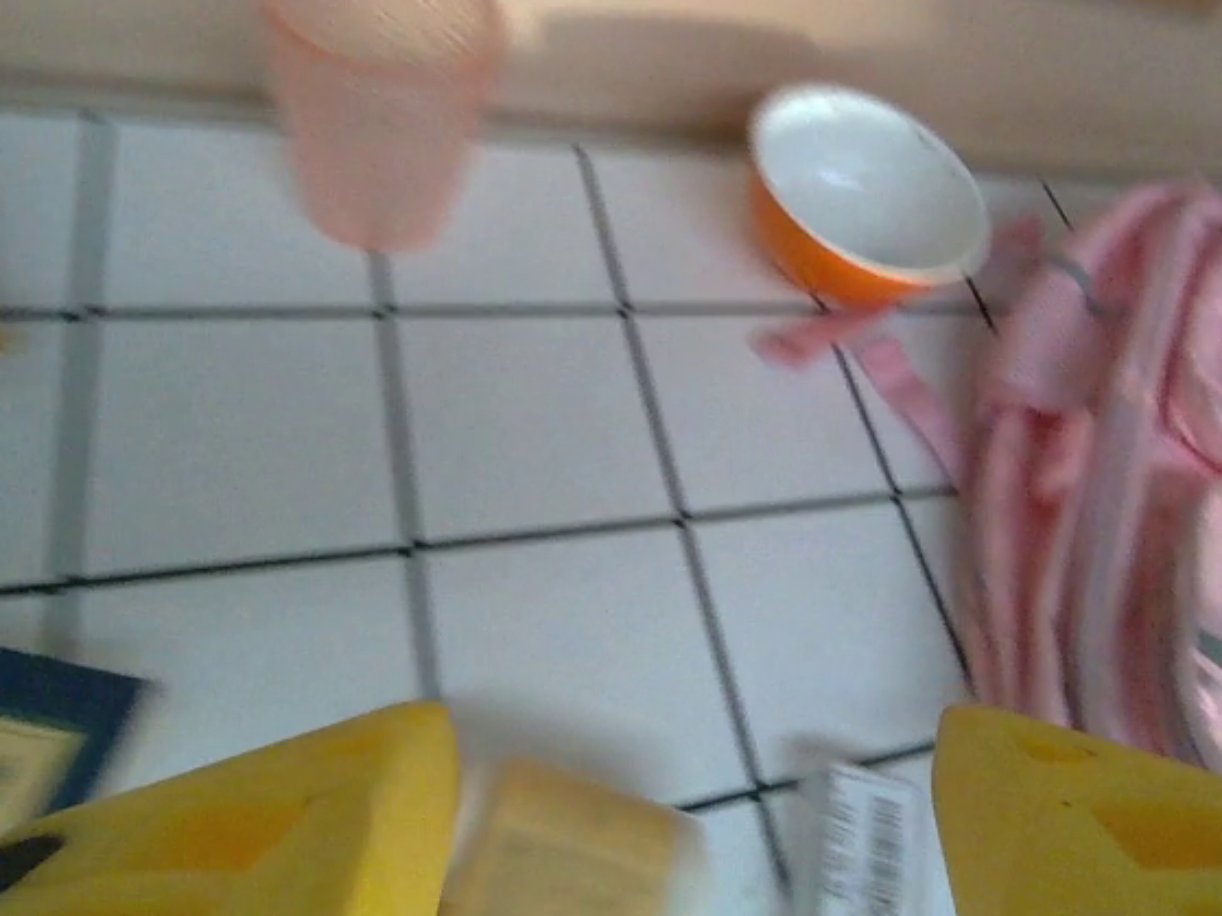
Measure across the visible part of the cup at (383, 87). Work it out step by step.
True span ≈ 7.5 cm
Edges: (275, 99), (496, 76)
Span in the image = √((496 − 275)² + (99 − 76)²) = 222 px
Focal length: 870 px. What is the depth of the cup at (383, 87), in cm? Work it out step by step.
Depth = focal length × true span ÷ span in the image = 870 × 7.5 ÷ 222 = 29.4 cm
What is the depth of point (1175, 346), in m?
0.378
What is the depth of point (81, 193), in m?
0.320
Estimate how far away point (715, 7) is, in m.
0.412
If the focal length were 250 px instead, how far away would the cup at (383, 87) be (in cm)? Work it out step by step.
Depth = focal length × true span ÷ span in the image = 250 × 7.5 ÷ 222 = 8.4 cm
